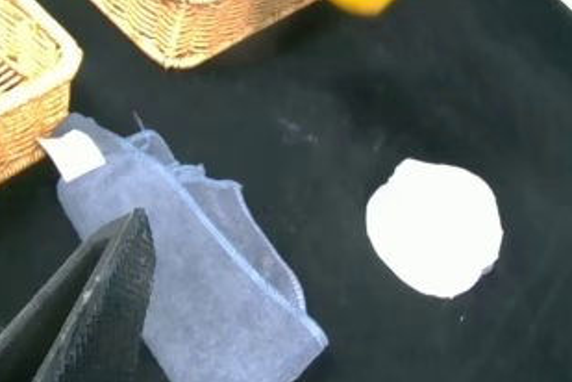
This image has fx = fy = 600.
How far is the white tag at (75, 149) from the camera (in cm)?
33.3
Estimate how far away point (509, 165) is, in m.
0.56
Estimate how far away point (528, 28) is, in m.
0.70
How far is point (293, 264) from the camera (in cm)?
40.7
